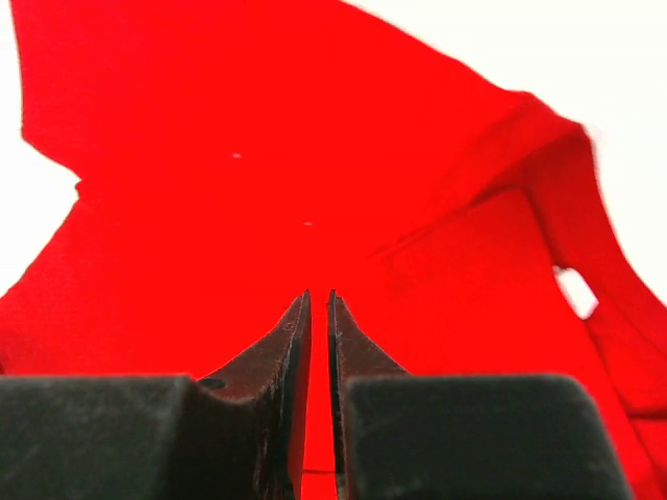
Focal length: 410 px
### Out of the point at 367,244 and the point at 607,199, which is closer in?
The point at 607,199

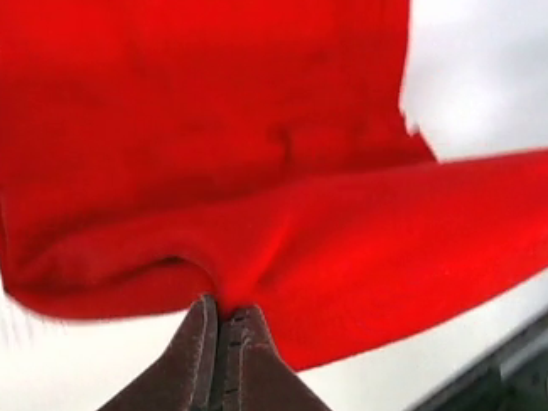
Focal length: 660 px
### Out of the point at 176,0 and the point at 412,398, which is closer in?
The point at 176,0

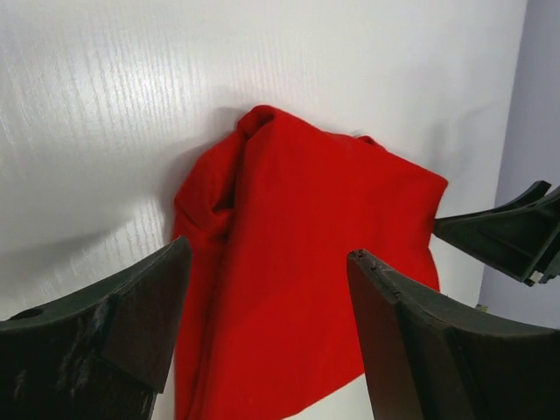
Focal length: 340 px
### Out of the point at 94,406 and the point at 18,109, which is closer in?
The point at 94,406

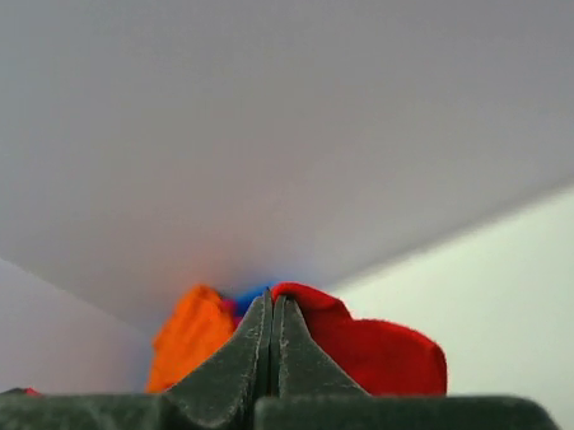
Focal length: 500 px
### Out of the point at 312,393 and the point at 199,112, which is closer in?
The point at 312,393

